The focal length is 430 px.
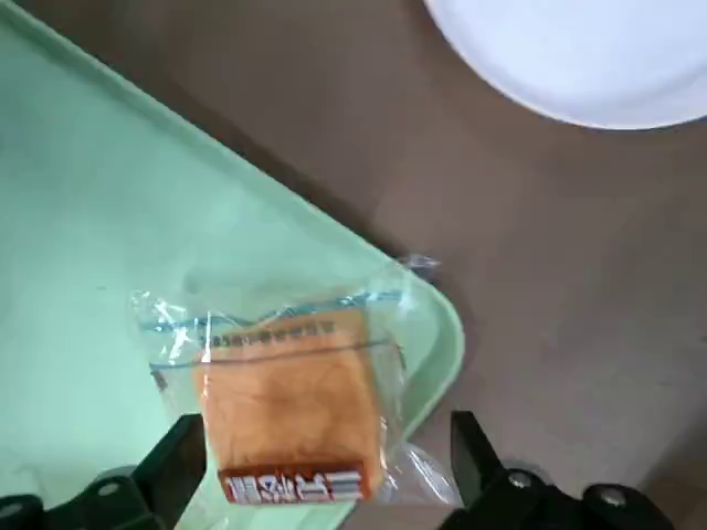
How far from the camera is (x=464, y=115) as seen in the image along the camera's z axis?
19.2 centimetres

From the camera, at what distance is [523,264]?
0.203 meters

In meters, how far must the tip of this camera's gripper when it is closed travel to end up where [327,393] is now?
0.012

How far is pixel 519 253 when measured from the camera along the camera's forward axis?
203mm

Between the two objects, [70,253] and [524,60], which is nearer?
[524,60]

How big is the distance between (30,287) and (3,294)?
0.015 meters

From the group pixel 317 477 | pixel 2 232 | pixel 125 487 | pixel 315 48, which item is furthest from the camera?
pixel 2 232

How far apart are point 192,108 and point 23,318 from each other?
0.457 ft

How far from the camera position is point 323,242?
0.662 feet

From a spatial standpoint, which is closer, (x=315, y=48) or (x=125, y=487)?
(x=125, y=487)

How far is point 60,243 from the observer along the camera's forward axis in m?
0.209

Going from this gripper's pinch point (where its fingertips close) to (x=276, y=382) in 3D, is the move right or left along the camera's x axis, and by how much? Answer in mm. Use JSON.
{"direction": "left", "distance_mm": 22}

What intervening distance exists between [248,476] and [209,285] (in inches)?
3.55

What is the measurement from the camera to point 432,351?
20.9cm

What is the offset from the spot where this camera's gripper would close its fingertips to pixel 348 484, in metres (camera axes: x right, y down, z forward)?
(0.006, 0.029, 0.009)

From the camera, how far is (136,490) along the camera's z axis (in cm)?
10.2

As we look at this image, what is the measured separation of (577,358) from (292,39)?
0.203 meters

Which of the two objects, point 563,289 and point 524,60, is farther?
point 563,289

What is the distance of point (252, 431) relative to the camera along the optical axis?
0.548 ft

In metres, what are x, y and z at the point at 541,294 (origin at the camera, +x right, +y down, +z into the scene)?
(0.090, 0.013, 0.206)

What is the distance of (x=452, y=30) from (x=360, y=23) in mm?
40

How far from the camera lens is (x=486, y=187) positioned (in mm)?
197

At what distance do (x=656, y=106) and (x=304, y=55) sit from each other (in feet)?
0.501

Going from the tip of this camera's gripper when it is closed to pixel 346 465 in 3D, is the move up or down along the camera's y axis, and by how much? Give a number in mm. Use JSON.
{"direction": "down", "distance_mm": 22}

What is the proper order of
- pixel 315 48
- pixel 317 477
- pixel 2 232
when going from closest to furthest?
1. pixel 317 477
2. pixel 315 48
3. pixel 2 232

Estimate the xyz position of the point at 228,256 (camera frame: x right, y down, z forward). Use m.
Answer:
(-0.061, -0.005, 0.207)

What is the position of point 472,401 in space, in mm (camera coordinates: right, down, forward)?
(60, 69, 218)
